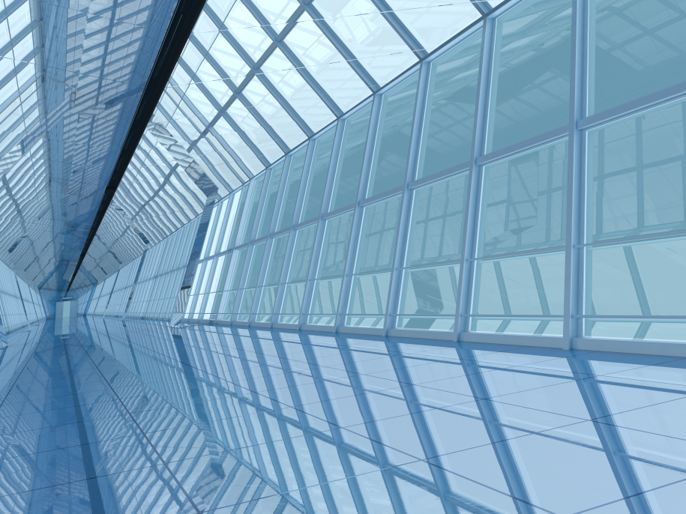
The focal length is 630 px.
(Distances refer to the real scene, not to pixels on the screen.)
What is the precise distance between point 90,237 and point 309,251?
10.2 metres

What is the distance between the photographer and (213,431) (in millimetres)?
4499

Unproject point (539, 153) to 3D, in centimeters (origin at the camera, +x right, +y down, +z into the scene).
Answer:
(1426, -721, 4576)

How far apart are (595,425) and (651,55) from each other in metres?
55.4

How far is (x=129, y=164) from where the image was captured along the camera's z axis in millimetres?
13361

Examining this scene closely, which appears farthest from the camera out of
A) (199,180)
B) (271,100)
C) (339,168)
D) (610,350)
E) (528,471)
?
(339,168)

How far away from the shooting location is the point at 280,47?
8001mm

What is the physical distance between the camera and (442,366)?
6.31 metres

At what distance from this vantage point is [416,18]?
8259 millimetres

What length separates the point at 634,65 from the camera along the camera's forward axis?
49881 mm

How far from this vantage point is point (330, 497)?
2932mm

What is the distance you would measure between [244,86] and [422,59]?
3.35 metres

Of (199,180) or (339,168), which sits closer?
(199,180)

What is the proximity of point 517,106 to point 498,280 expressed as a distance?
13256mm

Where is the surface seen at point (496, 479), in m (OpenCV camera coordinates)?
(0.62, 0.85, 2.90)

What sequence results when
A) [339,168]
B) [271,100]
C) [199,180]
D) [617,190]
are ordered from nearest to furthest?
[271,100], [199,180], [339,168], [617,190]

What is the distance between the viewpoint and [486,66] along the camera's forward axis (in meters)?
8.99

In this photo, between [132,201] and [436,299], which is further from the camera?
[436,299]

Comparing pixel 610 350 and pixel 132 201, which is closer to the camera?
pixel 610 350

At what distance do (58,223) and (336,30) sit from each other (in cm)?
1865

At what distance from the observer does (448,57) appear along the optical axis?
44.1 metres

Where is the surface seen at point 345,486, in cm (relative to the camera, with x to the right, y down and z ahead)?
(1, 91, 305)

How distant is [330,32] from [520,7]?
4553cm
